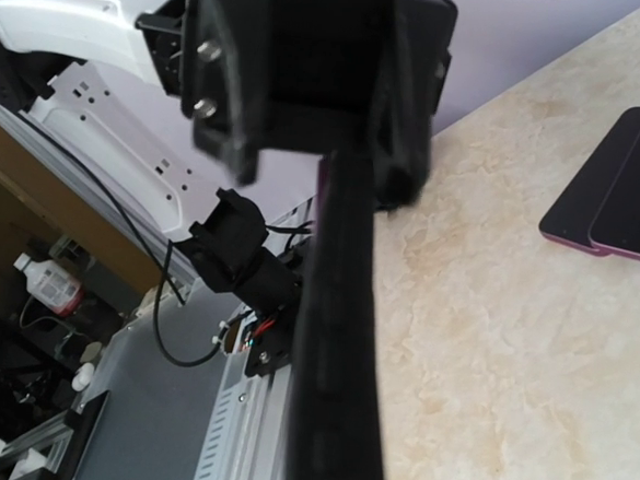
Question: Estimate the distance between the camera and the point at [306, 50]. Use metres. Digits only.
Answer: 0.190

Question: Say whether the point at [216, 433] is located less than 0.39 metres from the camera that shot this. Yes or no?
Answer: no

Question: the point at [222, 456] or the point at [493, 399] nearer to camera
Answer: point at [493, 399]

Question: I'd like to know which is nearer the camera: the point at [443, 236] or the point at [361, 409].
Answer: point at [361, 409]

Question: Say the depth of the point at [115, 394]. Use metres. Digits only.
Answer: 0.816

